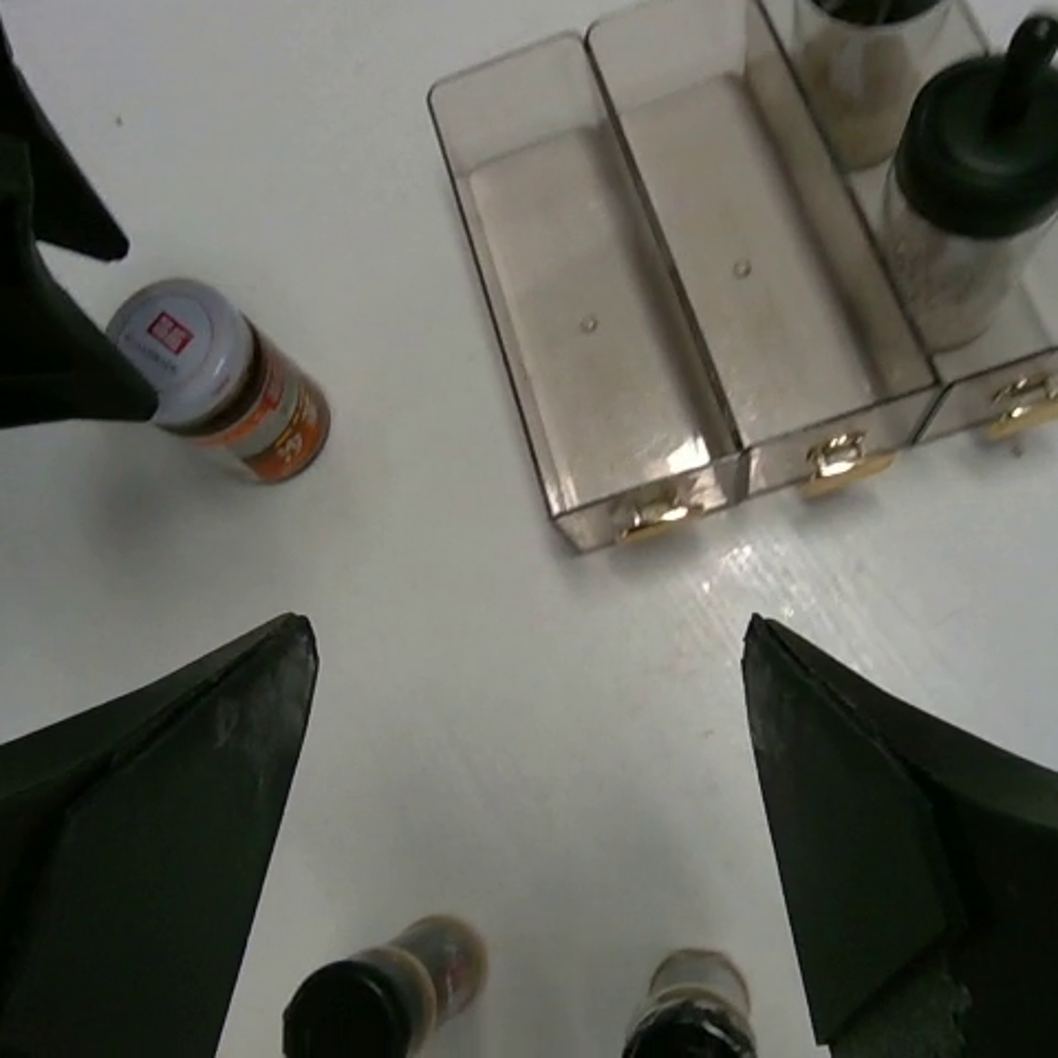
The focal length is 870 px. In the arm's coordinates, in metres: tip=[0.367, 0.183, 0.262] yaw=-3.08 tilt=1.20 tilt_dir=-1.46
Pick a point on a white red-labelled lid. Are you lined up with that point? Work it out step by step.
White red-labelled lid: pixel (179, 331)
Spot straight below the gripper: (621, 747)
Offset right in the image ≈ -0.172 m
Offset up in the image ≈ 0.158 m
Image right, in the arm's axes = (cos(yaw), sin(yaw)) = (cos(-3.08), sin(-3.08)) = (-0.998, -0.062)
Image up, in the arm's axes = (-sin(yaw), cos(yaw)) = (0.062, -0.998)
Move = offset right · image right + offset up · image up = -0.172 · (-0.998, -0.062) + 0.158 · (0.062, -0.998) = (0.181, -0.147) m
Goal = tip + move = (0.367, 0.183) + (0.181, -0.147) = (0.548, 0.036) m
Length of the move = √(0.181² + (-0.147)²) = 0.233 m
Lined up (within 0.02 m)? 0.233 ≥ 0.02, so no
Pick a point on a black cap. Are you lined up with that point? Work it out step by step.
Black cap: pixel (1001, 126)
Spot straight below the gripper: (621, 747)
Offset right in the image ≈ 0.141 m
Offset up in the image ≈ 0.198 m
Image right, in the arm's axes = (cos(yaw), sin(yaw)) = (cos(-3.08), sin(-3.08)) = (-0.998, -0.062)
Image up, in the arm's axes = (-sin(yaw), cos(yaw)) = (0.062, -0.998)
Move = offset right · image right + offset up · image up = 0.141 · (-0.998, -0.062) + 0.198 · (0.062, -0.998) = (-0.128, -0.206) m
Goal = tip + move = (0.367, 0.183) + (-0.128, -0.206) = (0.239, -0.023) m
Length of the move = √((-0.128)² + (-0.206)²) = 0.243 m
Lined up (within 0.02 m)? 0.243 ≥ 0.02, so no
